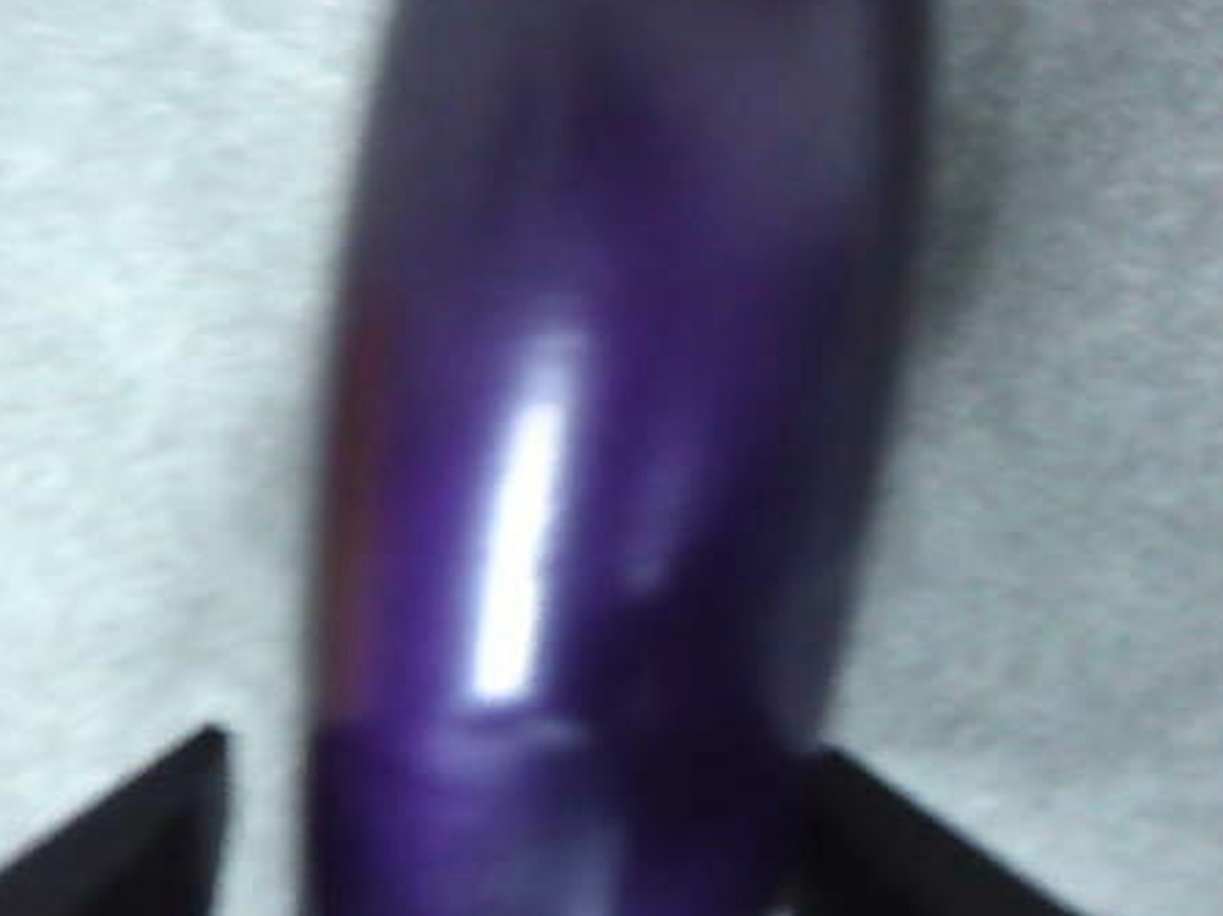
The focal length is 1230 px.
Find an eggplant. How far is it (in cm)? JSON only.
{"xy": [632, 212], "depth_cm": 8.4}
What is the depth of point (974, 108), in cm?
11.6
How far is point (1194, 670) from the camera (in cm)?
12.4
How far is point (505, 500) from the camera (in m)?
0.09
